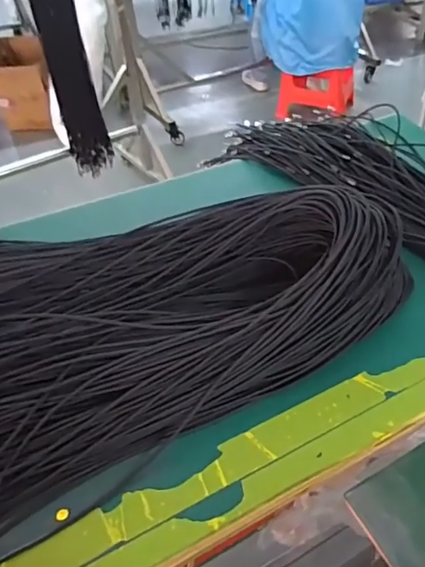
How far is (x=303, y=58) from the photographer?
2299mm

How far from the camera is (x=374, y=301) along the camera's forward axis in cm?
57.3

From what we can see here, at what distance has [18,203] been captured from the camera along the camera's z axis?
2.00 metres

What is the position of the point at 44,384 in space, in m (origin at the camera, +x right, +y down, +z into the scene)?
(-0.167, 0.107, 0.531)

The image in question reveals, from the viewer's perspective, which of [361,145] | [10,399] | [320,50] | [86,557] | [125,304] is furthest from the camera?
[320,50]

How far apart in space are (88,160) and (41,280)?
4.476 feet

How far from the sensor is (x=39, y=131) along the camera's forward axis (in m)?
2.47

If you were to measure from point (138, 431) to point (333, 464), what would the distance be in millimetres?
210

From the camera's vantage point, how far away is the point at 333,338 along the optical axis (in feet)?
1.81

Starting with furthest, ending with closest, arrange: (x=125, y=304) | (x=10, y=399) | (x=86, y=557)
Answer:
1. (x=125, y=304)
2. (x=10, y=399)
3. (x=86, y=557)

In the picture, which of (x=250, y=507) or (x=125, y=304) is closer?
(x=250, y=507)

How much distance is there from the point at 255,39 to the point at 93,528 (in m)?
2.60

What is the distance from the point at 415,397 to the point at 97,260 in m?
0.43

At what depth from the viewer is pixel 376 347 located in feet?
1.98

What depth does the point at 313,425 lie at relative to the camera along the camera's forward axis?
0.53 meters

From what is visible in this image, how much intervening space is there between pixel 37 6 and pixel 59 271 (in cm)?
126.8

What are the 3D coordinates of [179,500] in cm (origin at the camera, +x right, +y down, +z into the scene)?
(-3.0, 21.9, 48.6)

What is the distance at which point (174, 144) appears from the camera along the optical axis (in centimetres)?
239.1

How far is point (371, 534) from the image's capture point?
1.477 feet

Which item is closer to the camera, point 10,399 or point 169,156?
point 10,399

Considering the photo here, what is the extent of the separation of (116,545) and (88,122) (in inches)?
64.22

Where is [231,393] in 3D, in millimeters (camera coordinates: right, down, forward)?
(24, 122, 526)

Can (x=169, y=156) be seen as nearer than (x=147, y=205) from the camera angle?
No
